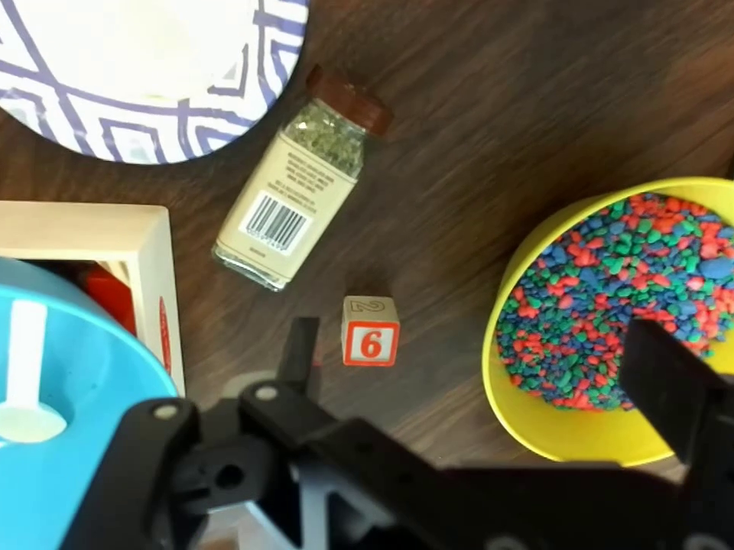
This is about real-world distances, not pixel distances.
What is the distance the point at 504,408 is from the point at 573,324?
64 millimetres

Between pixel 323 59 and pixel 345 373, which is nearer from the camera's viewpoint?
pixel 323 59

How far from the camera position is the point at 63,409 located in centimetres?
29.7

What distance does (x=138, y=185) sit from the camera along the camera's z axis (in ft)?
0.980

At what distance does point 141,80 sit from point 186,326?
0.143 meters

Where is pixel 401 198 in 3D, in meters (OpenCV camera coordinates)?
(0.020, -0.043, 0.315)

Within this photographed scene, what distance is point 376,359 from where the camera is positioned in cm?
32.5

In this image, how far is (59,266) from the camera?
285 mm

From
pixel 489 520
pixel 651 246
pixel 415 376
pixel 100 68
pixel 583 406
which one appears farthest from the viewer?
pixel 415 376

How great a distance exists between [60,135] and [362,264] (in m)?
0.166

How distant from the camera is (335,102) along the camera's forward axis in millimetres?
249

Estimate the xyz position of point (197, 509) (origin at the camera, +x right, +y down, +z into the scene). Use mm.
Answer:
(-34, 47, 111)

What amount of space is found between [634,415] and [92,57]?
36.0 centimetres

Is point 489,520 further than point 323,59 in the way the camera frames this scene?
No

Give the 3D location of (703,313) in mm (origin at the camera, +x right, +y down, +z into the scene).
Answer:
(189, 22, 317)

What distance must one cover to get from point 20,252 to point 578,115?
28.3cm

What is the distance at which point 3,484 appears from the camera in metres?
0.298

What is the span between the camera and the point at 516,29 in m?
0.282

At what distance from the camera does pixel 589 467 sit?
0.097 metres

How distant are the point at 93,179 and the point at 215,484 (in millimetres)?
234

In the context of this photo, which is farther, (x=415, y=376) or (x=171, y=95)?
(x=415, y=376)

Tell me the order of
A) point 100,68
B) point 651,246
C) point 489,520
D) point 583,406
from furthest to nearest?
1. point 583,406
2. point 651,246
3. point 100,68
4. point 489,520

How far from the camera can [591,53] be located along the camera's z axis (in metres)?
0.290
